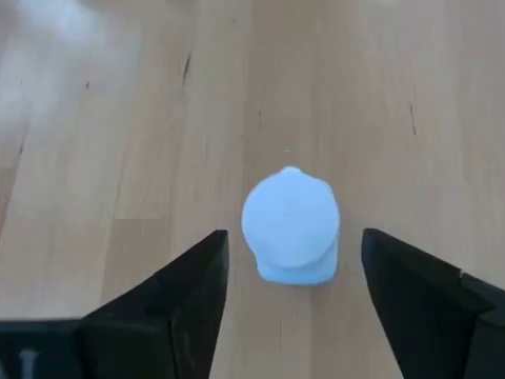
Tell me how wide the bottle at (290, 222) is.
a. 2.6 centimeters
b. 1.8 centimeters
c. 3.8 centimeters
c.
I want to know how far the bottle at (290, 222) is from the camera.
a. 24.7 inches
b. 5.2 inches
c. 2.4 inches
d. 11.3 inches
b.
